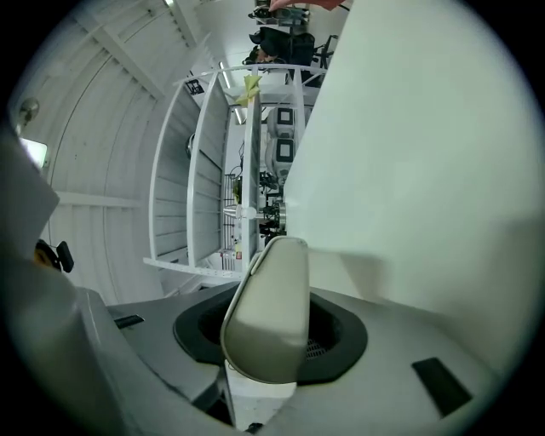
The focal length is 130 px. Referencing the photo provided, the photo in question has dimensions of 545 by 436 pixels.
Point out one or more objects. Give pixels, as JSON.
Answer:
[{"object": "white rectangular table", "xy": [426, 128]}]

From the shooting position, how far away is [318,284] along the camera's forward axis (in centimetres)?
15.6

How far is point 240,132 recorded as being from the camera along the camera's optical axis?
11.127 ft

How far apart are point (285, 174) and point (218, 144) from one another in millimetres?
817

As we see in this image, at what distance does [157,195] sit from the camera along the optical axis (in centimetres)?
86.7

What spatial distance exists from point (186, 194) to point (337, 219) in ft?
5.37

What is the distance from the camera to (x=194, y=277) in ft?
17.80

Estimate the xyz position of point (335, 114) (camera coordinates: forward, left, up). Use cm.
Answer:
(9.8, -6.1, 10.2)

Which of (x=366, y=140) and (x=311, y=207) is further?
(x=311, y=207)

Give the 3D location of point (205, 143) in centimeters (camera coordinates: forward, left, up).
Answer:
(94.0, 58.8, 64.8)

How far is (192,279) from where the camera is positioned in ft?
17.07

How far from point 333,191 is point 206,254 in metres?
1.21

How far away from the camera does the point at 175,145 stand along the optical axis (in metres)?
1.02

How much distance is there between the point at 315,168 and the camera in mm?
176

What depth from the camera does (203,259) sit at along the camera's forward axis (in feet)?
3.25

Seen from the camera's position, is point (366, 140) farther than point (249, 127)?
No

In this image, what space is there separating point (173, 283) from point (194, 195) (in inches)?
216.73

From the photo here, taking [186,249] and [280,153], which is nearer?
[280,153]
